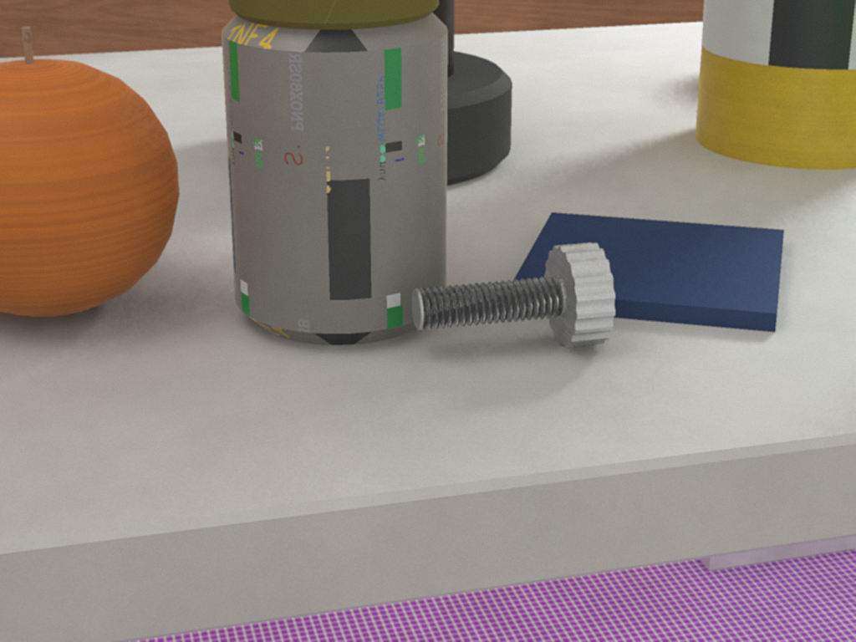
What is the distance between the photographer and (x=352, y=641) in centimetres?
174.8

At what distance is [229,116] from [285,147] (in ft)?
0.080

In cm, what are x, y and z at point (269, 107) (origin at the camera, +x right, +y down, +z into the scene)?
(-4.2, -5.7, 39.5)

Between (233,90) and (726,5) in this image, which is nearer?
(233,90)

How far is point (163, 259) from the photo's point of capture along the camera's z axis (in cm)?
49.0

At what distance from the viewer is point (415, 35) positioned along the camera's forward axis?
1.299 ft

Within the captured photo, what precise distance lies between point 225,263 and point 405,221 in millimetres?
98

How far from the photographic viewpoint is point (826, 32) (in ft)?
1.867

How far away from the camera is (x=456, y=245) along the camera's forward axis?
1.651 ft

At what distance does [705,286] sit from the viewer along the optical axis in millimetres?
450

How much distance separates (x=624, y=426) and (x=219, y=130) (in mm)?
324

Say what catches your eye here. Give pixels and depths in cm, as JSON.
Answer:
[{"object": "tile", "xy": [676, 268], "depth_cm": 46.4}]

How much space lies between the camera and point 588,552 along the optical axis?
36.0cm

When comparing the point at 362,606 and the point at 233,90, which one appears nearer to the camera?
the point at 362,606

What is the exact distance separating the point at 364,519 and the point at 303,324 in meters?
0.089

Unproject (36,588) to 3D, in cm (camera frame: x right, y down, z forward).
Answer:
(-8.6, 5.8, 32.5)

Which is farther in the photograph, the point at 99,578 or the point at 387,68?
the point at 387,68

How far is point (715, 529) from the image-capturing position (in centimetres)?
36.7
